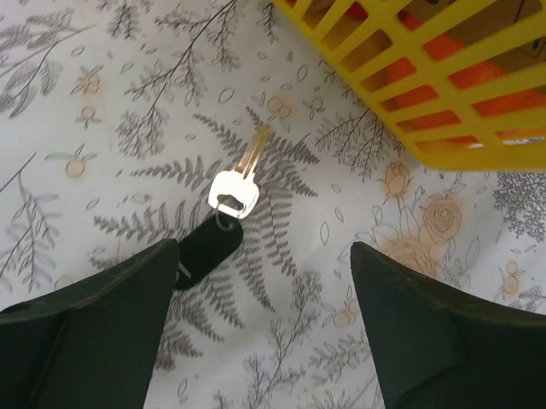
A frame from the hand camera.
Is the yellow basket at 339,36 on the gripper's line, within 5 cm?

Nope

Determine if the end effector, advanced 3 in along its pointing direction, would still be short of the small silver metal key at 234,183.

Nope

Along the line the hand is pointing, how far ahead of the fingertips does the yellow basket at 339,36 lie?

3.6 in

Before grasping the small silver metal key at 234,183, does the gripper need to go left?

Yep

